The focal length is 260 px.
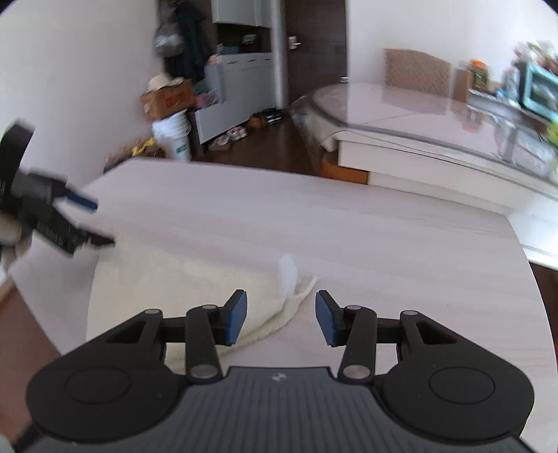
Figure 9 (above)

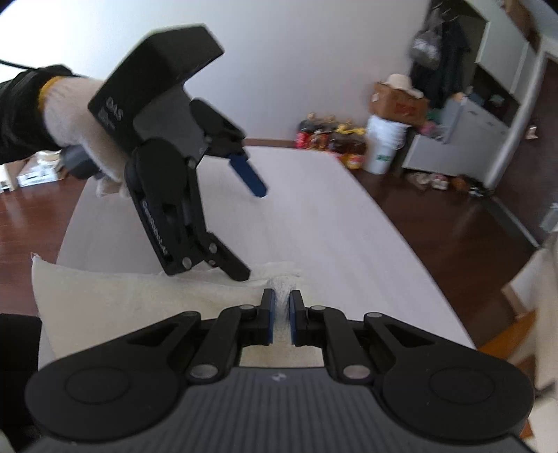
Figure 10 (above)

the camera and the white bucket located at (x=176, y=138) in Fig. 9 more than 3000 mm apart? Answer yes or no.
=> no
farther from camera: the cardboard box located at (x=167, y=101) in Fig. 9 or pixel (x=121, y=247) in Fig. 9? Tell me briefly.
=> The cardboard box located at (x=167, y=101) in Fig. 9 is further.
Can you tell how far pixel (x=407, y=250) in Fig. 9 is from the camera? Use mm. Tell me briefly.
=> It's roughly 258 mm from the lens.
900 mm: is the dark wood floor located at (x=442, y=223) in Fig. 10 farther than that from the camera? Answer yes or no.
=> yes
